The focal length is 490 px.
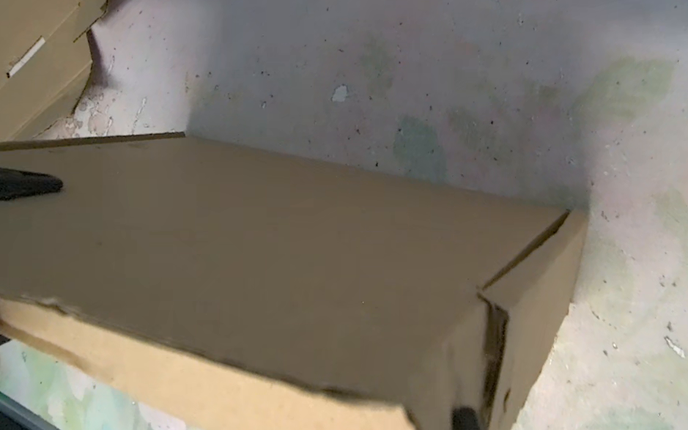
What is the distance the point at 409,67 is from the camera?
28.6cm

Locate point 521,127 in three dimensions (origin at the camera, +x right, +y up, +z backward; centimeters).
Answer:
(9.8, 4.4, -25.5)

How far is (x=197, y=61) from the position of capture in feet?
1.229

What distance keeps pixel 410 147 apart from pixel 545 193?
83mm

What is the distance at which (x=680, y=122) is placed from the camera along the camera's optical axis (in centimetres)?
21.2

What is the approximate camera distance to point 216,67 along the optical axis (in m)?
0.366

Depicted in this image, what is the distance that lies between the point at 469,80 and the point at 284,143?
0.436 ft

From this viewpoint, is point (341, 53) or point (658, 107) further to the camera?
point (341, 53)

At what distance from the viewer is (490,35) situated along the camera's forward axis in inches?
10.15

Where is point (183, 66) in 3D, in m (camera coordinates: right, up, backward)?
(-0.112, 0.103, -0.382)

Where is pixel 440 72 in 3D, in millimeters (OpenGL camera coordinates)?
(57, 77, -276)

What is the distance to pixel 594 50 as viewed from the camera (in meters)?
0.230

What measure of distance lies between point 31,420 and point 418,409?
0.522 meters

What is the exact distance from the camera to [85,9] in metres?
0.423

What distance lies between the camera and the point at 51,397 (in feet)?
1.638

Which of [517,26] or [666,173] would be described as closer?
[666,173]

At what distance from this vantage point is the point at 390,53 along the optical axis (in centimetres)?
29.2

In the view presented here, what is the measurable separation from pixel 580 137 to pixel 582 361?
0.111m

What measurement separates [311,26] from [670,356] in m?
0.271

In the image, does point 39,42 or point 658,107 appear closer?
point 658,107

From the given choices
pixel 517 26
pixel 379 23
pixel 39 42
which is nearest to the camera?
pixel 517 26

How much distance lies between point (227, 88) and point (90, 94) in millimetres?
142

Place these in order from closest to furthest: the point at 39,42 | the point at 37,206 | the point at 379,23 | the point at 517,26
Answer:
the point at 37,206 → the point at 517,26 → the point at 379,23 → the point at 39,42
